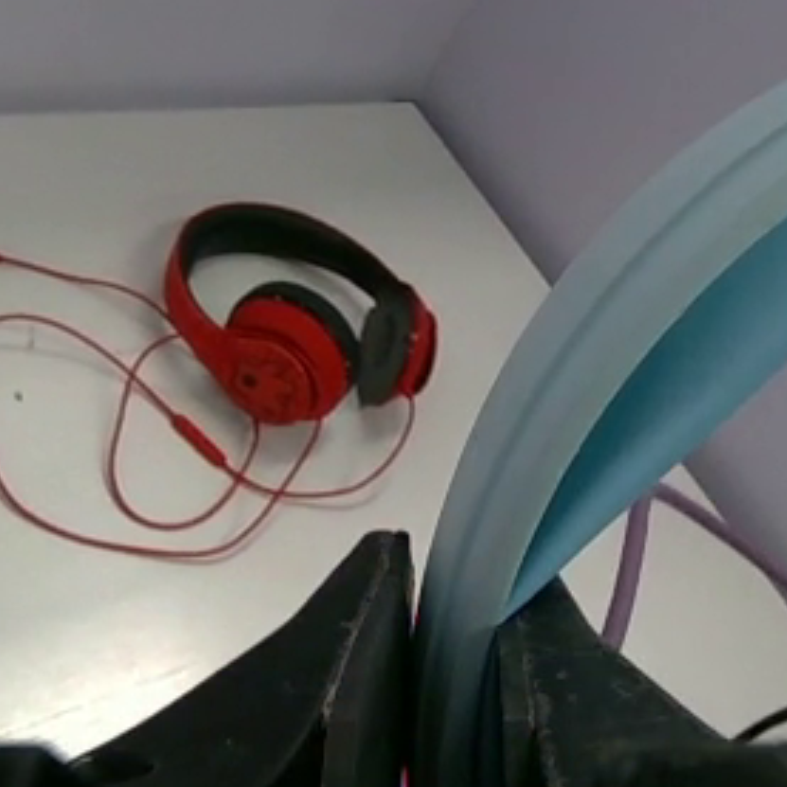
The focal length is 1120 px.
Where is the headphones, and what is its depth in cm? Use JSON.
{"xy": [282, 356], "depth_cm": 66.2}
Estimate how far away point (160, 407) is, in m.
0.68
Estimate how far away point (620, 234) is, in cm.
11.6
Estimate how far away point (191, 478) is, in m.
0.67
